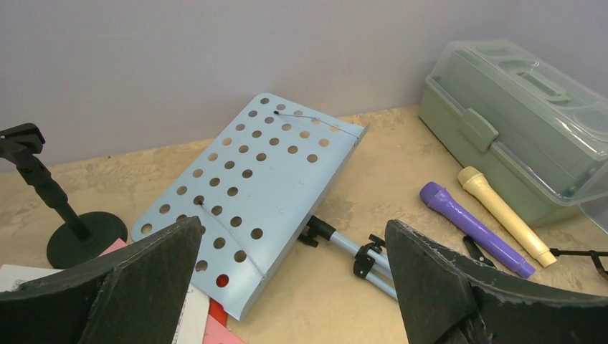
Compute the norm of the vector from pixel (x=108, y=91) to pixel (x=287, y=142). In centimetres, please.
about 33.5 cm

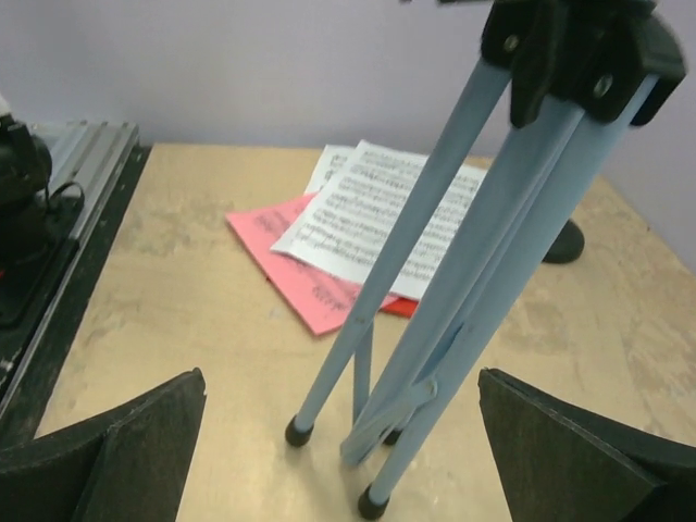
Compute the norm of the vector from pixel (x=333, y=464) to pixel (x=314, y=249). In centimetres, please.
about 25.0 cm

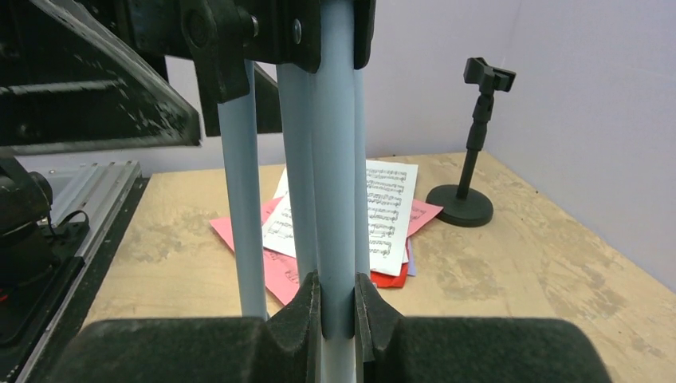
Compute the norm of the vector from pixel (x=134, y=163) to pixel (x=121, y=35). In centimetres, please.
about 54.8 cm

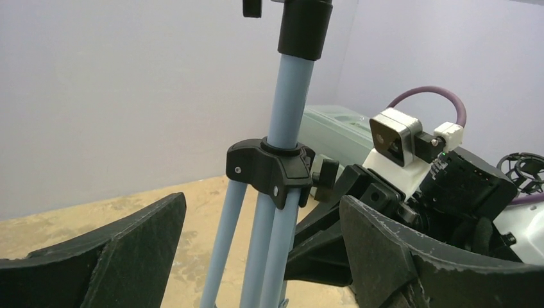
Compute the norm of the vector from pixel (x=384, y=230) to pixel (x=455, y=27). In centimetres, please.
about 73.8 cm

